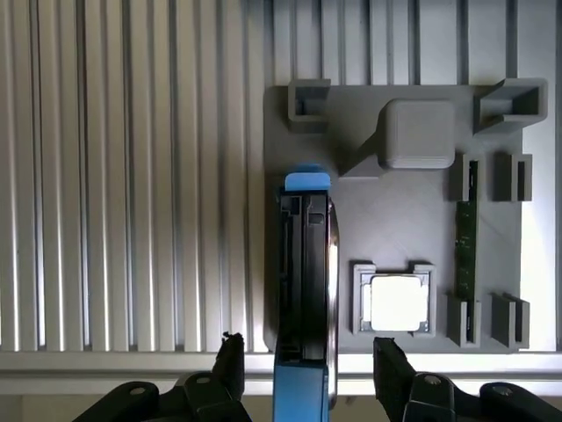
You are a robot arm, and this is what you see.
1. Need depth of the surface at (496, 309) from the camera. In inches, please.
Around 10.3 inches.
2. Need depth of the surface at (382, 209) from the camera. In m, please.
Around 0.271 metres.
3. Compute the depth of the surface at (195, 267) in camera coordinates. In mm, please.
Around 288 millimetres.
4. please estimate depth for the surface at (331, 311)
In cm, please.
Around 13.1 centimetres.
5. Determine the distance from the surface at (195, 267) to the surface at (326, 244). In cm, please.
Around 18.4 centimetres.
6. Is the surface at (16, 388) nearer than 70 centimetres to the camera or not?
Yes.
